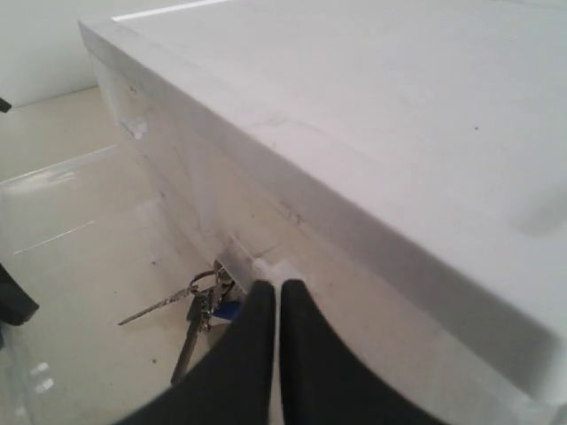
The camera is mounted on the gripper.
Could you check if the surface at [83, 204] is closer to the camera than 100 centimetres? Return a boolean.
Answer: true
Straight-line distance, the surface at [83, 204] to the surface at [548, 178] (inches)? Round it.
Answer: 19 inches
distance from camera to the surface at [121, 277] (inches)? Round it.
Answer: 16 inches
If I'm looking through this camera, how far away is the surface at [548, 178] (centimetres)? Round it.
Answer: 12 centimetres
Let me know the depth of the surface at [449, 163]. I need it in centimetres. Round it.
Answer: 13 centimetres
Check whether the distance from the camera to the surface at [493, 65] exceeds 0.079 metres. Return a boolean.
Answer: true
